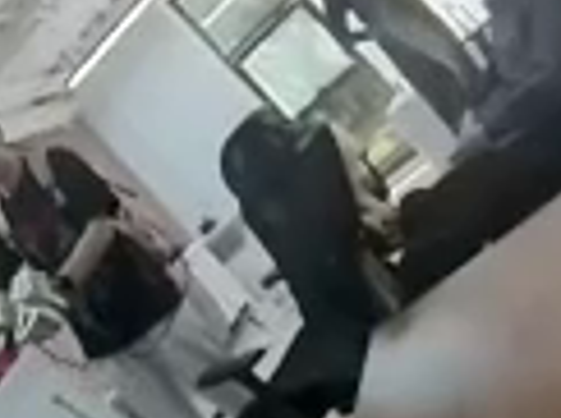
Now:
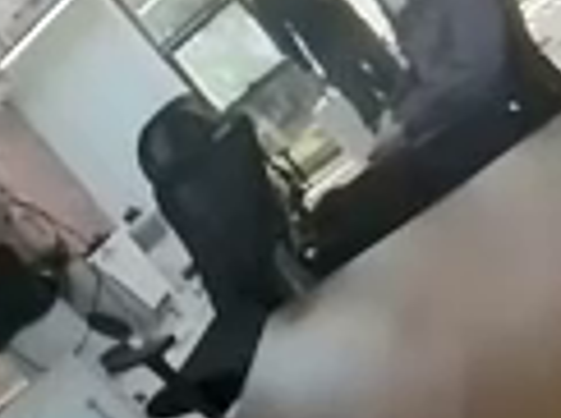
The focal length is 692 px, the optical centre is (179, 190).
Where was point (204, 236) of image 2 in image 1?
[289, 246]
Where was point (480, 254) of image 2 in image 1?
out of view
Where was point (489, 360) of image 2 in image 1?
out of view
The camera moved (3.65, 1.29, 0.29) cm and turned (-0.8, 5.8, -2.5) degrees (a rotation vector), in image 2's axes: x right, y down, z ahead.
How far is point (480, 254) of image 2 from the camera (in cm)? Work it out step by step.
In image 1: out of view, so can't triangulate
Depth ~ 59.4 cm
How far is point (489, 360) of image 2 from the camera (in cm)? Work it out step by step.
In image 1: out of view, so can't triangulate
Depth ~ 44.1 cm
